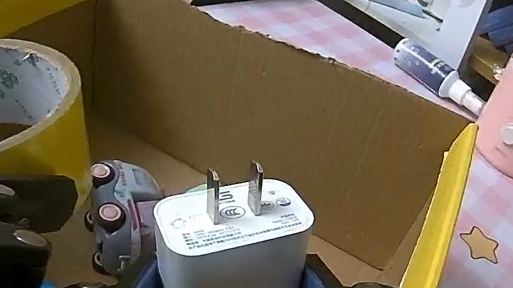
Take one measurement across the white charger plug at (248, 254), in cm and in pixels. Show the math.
Real size: about 3.8 cm
Endpoints: (160, 276), (307, 240)
Size in pixels = sqrt((307 - 160)^2 + (276 - 240)^2) = 151 px
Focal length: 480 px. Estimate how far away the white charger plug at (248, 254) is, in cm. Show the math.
Depth = focal length * real size / size in pixels = 480 * 3.8 / 151 = 12.1 cm
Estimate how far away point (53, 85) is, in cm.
17.9
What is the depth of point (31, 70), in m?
0.185
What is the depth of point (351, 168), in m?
0.248
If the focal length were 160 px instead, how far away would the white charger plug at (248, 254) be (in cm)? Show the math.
Depth = focal length * real size / size in pixels = 160 * 3.8 / 151 = 4.0 cm
